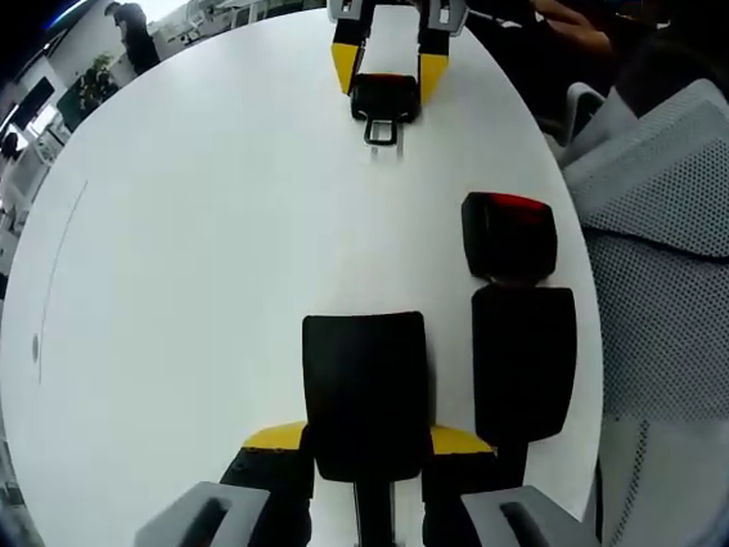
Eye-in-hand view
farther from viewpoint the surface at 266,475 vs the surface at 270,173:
the surface at 270,173
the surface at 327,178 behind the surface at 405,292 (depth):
2.8 cm
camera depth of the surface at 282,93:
21.1 cm
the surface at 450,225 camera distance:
15.4 cm
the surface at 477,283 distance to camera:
14.2 cm
